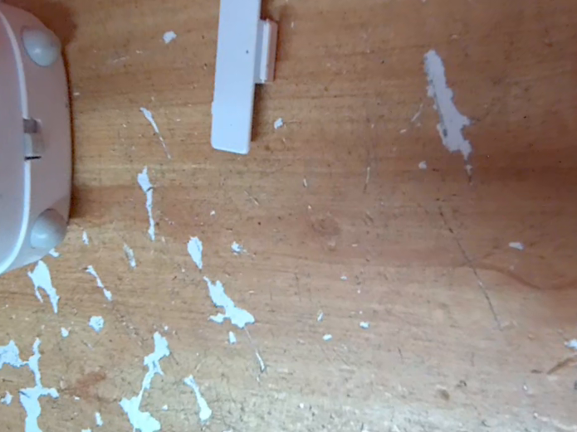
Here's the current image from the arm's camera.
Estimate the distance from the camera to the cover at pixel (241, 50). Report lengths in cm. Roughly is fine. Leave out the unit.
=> 17
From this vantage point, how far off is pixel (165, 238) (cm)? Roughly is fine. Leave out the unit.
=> 20
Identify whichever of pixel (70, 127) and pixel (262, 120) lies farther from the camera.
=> pixel (70, 127)
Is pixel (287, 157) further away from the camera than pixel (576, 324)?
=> Yes.
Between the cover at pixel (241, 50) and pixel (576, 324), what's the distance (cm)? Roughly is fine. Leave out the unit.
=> 12
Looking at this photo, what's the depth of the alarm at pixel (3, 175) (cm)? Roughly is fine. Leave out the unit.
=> 18
